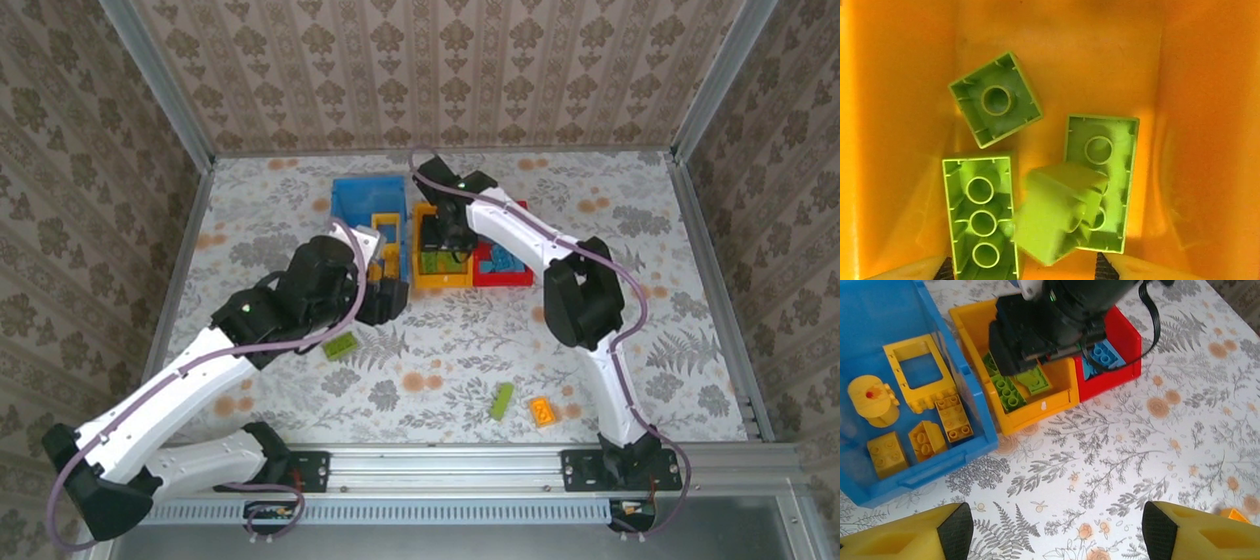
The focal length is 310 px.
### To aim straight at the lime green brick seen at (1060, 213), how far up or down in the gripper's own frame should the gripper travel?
In the gripper frame, the vertical correction needed to align with the lime green brick seen at (1060, 213) is 0.3 cm up.

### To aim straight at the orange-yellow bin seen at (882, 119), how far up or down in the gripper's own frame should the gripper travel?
In the gripper frame, the vertical correction needed to align with the orange-yellow bin seen at (882, 119) is 3.9 cm up.

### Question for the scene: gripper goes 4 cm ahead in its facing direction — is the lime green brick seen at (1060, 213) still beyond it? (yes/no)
no

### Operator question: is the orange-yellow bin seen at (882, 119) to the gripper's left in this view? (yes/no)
yes

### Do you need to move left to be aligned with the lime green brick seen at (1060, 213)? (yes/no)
no

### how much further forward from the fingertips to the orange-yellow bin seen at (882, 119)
To be level with the orange-yellow bin seen at (882, 119), the gripper must still advance 2.5 cm.

